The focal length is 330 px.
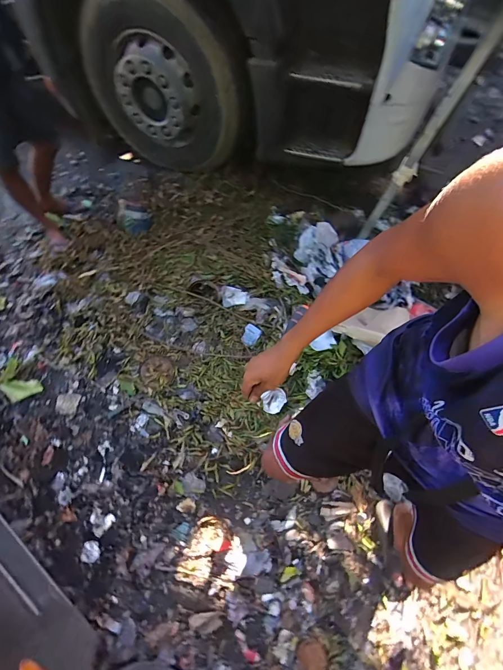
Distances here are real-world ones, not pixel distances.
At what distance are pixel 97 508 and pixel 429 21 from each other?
240.1 cm

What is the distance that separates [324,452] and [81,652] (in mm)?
687

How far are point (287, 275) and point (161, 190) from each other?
0.96 m

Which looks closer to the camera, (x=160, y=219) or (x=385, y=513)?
(x=385, y=513)

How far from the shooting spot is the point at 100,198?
2.03m

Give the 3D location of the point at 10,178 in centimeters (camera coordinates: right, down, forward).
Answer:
(-108.2, -70.3, 146.8)

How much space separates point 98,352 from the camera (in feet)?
4.93

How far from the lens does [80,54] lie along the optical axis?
1.69 m

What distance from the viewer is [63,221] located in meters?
1.77

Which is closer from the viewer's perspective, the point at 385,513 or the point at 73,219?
the point at 385,513

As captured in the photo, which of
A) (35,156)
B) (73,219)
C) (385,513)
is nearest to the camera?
(385,513)

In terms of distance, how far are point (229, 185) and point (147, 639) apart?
7.066 ft

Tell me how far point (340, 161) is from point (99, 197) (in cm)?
146.7

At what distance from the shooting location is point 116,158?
227.8 centimetres

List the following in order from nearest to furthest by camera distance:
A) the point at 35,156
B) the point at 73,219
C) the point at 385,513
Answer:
the point at 385,513
the point at 35,156
the point at 73,219

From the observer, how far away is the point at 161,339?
4.954 feet

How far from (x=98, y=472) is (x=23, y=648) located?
26.53 inches

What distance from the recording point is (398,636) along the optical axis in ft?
3.35

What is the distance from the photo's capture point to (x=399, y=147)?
1965mm

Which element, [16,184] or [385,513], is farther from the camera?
[16,184]

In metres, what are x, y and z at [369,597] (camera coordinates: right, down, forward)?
(0.389, 0.865, 1.076)

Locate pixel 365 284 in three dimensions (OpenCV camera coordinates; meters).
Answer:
(0.165, -0.073, 0.472)

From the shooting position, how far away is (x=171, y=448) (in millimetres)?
1300
